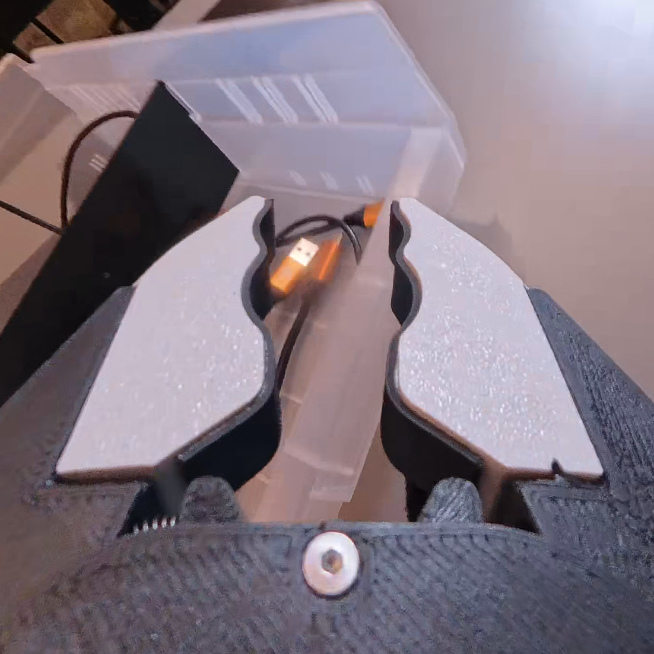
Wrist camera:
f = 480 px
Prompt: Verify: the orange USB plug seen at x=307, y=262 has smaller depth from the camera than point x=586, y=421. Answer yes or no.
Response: No.

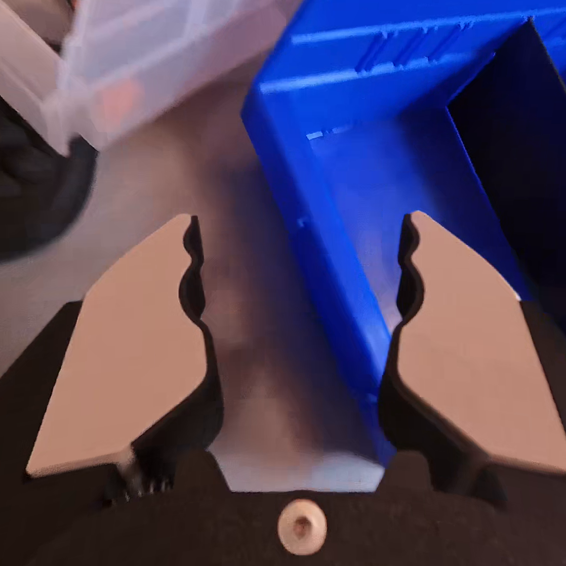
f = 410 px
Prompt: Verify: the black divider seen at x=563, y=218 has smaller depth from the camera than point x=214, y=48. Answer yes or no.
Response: No.

